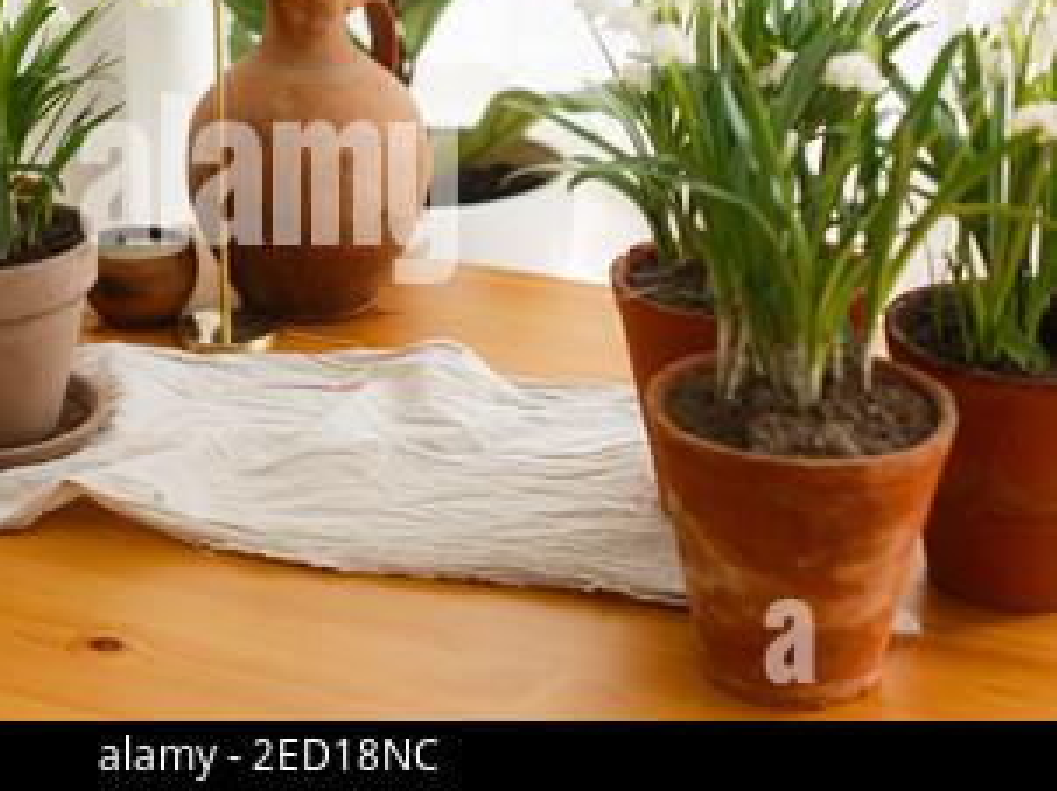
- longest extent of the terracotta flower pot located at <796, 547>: 0.5 feet.
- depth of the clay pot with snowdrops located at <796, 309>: 4.2 feet.
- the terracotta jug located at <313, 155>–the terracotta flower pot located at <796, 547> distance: 1.6 feet.
